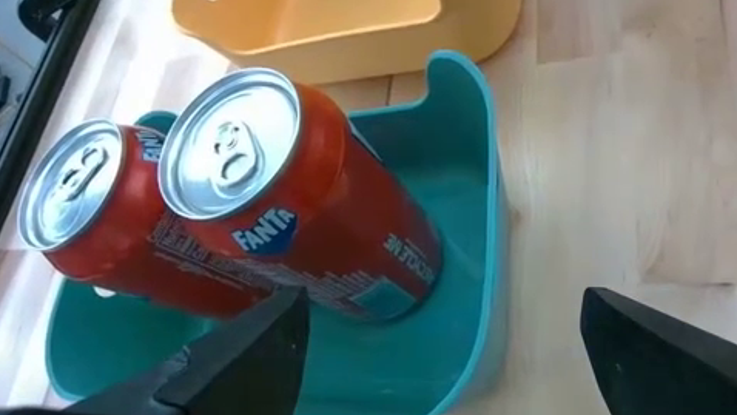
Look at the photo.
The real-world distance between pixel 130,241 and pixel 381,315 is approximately 10.7 centimetres.
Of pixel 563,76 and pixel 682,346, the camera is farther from pixel 563,76.
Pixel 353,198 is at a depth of 16.6 centimetres.
